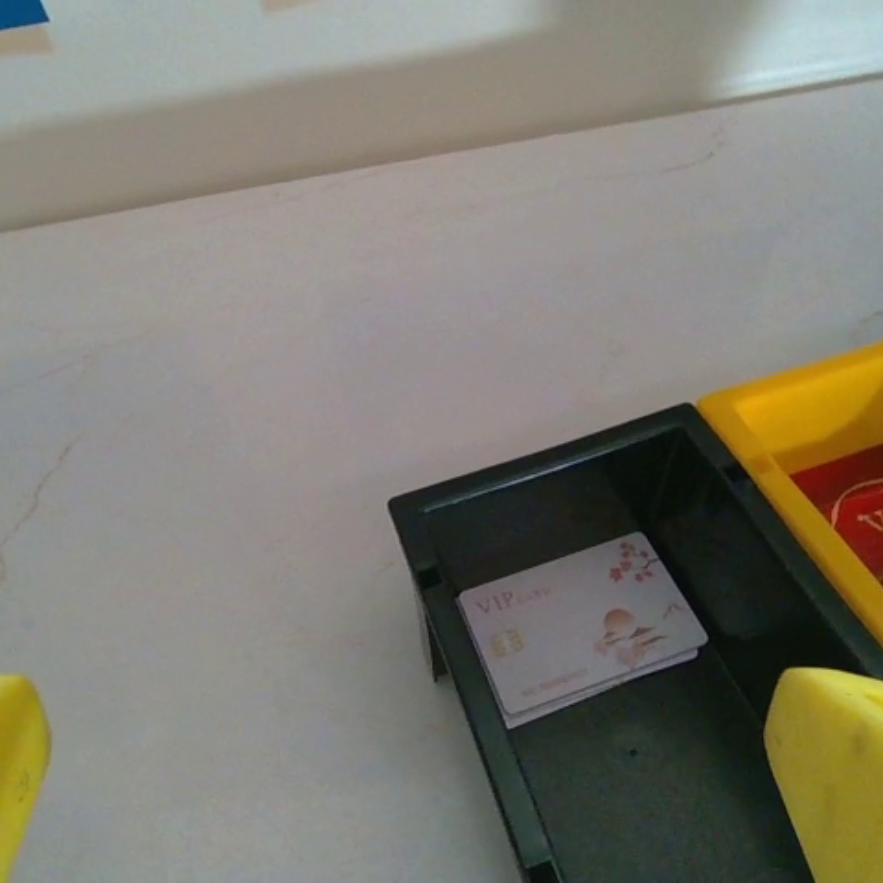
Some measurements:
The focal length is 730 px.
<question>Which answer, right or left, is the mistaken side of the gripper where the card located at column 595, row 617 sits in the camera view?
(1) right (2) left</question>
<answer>(2)</answer>
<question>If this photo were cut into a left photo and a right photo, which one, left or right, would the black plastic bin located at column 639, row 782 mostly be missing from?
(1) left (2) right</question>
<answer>(1)</answer>
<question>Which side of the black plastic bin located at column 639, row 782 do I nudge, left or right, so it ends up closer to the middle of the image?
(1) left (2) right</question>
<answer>(2)</answer>
